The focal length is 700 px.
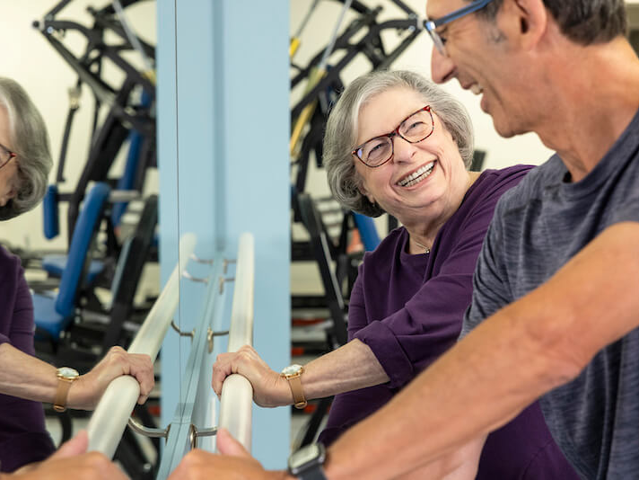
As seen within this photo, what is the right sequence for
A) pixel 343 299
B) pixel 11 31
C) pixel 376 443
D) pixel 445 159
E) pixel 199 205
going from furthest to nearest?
pixel 343 299 → pixel 199 205 → pixel 445 159 → pixel 376 443 → pixel 11 31

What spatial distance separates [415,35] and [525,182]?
268 centimetres

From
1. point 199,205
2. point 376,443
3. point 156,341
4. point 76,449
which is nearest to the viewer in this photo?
point 76,449

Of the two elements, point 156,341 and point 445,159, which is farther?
point 445,159

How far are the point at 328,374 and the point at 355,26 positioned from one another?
9.13 ft

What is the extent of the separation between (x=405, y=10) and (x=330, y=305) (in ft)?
5.11

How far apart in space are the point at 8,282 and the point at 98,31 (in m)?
0.25

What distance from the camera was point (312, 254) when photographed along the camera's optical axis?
15.2 ft

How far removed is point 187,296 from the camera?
5.17 ft

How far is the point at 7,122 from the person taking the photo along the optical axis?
395mm

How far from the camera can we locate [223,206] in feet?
7.80

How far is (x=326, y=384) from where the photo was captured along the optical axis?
1284mm

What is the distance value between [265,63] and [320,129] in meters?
1.25

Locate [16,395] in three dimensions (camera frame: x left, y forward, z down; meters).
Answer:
(0.20, 0.46, 0.10)

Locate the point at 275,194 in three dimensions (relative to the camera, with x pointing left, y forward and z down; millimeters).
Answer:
(149, 2355, -152)

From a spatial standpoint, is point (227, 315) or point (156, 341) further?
point (227, 315)

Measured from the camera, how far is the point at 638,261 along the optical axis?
628mm

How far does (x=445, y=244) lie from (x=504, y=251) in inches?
13.8

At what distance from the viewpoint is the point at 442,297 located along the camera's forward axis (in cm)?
127

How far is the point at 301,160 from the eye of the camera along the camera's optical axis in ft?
11.9

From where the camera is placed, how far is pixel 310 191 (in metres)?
6.00

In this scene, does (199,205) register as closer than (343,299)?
Yes

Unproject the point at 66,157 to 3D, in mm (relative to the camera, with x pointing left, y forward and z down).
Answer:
(168, 465, -55)
